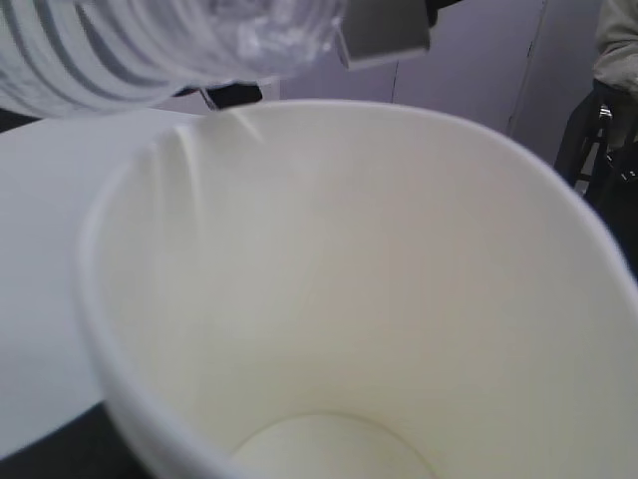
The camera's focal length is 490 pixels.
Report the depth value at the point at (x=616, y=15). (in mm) 856
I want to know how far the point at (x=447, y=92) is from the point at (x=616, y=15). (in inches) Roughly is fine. 22
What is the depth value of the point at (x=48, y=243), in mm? 369
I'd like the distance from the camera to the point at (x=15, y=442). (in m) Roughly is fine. 0.23
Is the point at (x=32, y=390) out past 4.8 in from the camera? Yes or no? Yes.
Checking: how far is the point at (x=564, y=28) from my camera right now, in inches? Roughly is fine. 49
